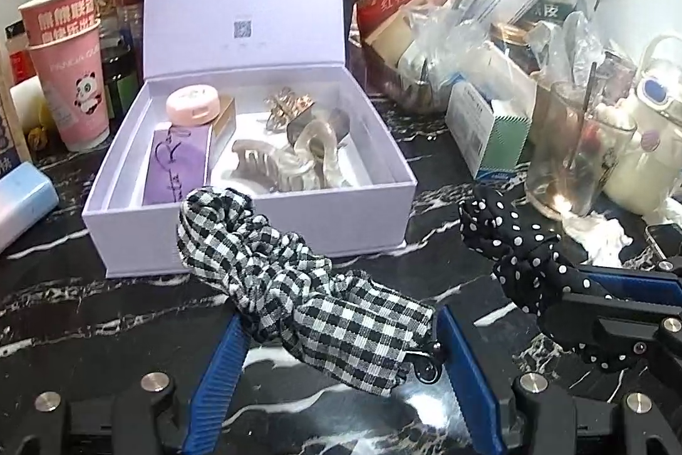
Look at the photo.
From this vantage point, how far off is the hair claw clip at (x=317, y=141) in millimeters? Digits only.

316

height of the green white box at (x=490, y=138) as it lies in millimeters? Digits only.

78

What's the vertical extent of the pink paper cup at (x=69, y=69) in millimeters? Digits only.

123

